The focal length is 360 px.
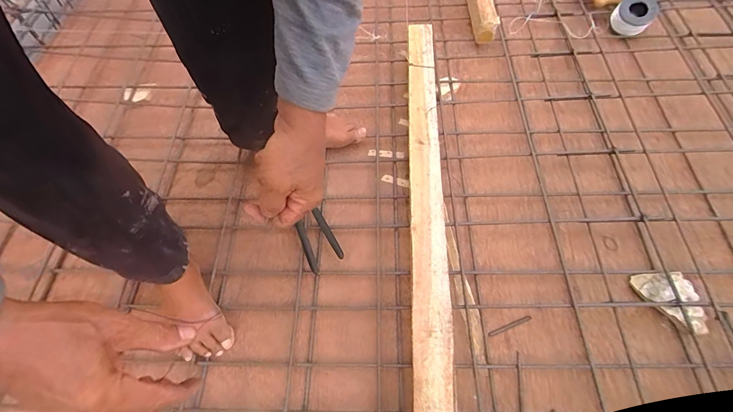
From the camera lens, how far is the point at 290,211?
37.0 cm

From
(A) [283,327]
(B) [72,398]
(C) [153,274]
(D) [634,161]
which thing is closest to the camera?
(B) [72,398]

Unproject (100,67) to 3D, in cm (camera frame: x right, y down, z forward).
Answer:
(-68.7, -35.7, 93.9)

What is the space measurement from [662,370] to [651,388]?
3.7cm

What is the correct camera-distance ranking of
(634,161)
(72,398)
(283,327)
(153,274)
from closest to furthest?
1. (72,398)
2. (153,274)
3. (283,327)
4. (634,161)

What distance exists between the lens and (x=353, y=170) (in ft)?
2.476

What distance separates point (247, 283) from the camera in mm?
646

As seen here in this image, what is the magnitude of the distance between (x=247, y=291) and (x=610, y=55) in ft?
3.265

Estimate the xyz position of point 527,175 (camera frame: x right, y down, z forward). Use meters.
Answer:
(0.325, -0.062, 0.735)

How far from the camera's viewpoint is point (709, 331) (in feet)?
1.874

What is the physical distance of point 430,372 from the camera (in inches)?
19.24

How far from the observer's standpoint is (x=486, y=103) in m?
0.833

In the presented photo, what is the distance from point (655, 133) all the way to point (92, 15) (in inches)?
55.66

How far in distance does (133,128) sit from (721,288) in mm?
1216

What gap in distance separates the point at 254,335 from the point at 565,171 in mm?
669

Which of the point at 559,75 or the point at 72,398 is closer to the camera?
the point at 72,398

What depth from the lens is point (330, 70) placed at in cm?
31.0

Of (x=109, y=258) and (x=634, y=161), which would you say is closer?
(x=109, y=258)

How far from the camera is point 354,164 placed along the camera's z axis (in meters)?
0.759

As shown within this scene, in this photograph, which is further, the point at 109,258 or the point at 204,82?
the point at 204,82

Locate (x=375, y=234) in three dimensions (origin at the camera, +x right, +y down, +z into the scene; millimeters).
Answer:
(16, 53, 675)

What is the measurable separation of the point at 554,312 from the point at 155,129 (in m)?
0.918

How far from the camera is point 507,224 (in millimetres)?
686
